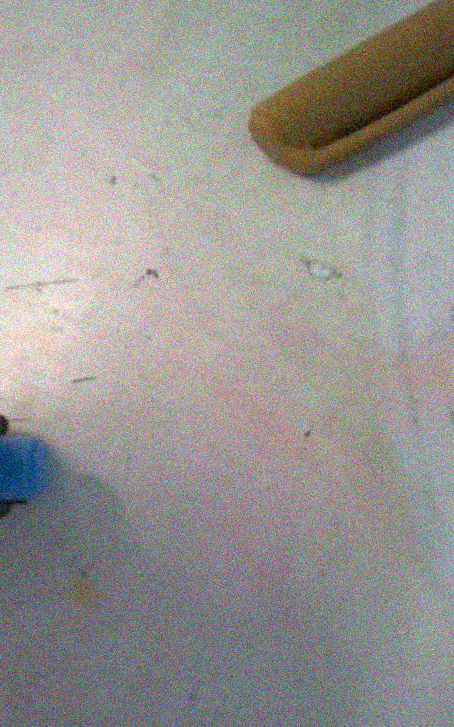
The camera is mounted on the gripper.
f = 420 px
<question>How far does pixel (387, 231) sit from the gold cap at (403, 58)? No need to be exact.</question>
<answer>Around 32 millimetres.</answer>
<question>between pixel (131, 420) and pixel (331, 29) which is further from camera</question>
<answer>Pixel (331, 29) is more distant.</answer>
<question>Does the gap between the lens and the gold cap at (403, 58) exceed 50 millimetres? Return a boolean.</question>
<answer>true</answer>
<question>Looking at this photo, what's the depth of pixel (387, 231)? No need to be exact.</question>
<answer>Roughly 101 millimetres.</answer>
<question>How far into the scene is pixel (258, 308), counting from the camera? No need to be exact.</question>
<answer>It's roughly 99 millimetres from the lens.</answer>
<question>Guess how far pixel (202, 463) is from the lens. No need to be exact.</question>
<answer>I'd say 88 millimetres.</answer>
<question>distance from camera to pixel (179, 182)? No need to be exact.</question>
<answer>Roughly 114 millimetres.</answer>
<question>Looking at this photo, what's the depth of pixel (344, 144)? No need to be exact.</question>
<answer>It's roughly 104 millimetres from the lens.</answer>
